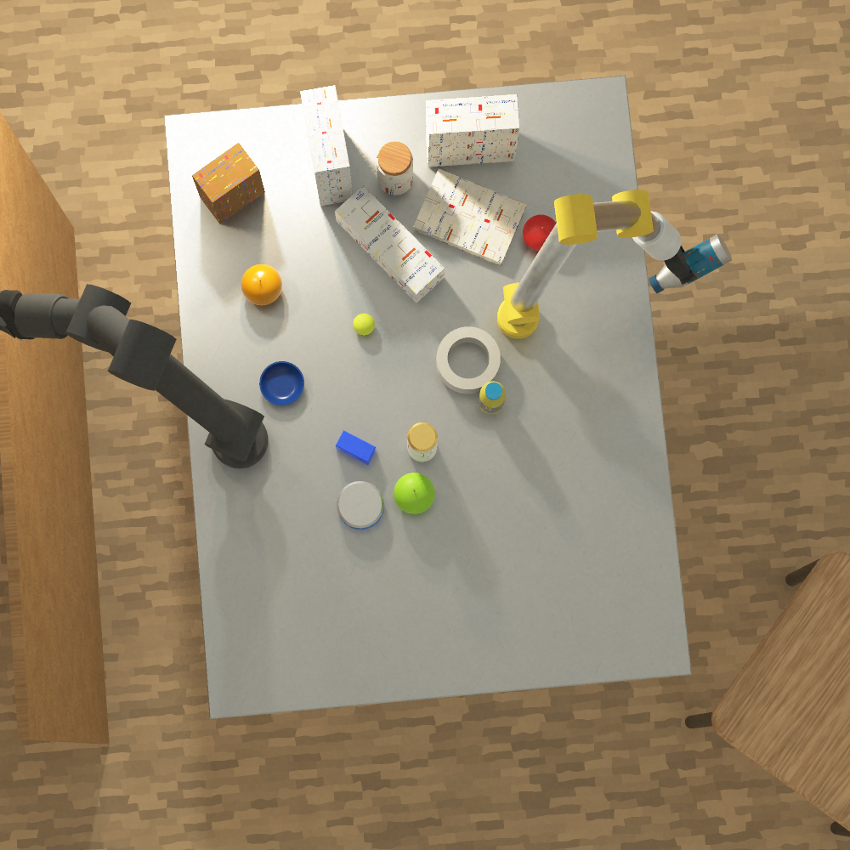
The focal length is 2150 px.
Which is the far one, pixel x=169, y=306 or the ball seen at x=364, y=324?
1. the ball seen at x=364, y=324 2. pixel x=169, y=306
Answer: 2. pixel x=169, y=306
please estimate depth for the can seen at x=422, y=441
1. 1.76 m 2. 3.78 m
Answer: 2. 3.78 m
What distance separates the box seen at x=229, y=183 from the camera?
1. 8.25 m 2. 3.83 m 3. 1.78 m 4. 0.82 m
Answer: 2. 3.83 m
